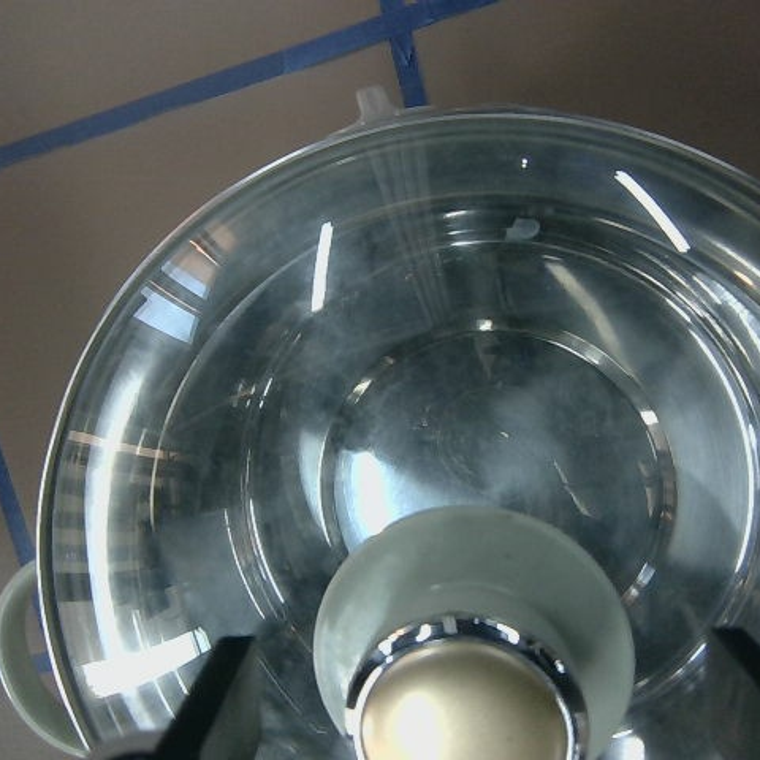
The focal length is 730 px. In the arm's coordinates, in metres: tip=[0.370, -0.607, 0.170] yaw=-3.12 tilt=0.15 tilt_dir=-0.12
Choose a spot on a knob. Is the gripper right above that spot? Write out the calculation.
Knob: pixel (463, 716)
Where the gripper would land: (477, 650)
Offset right in the image ≈ 0.000 m
Offset up in the image ≈ 0.001 m
Image right, in the arm's axes = (cos(yaw), sin(yaw)) = (cos(-3.12), sin(-3.12)) = (-1.000, -0.022)
Image up, in the arm's axes = (-sin(yaw), cos(yaw)) = (0.022, -1.000)
Move = offset right × image right + offset up × image up = 0.000 × (-1.000, -0.022) + 0.001 × (0.022, -1.000) = (0.000, -0.001) m
Target = tip + move = (0.370, -0.607) + (0.000, -0.001) = (0.370, -0.608) m
Distance to move = √(0.000² + (-0.001)²) = 0.001 m
Lined up (within 0.02 m)? 0.001 < 0.02, so yes
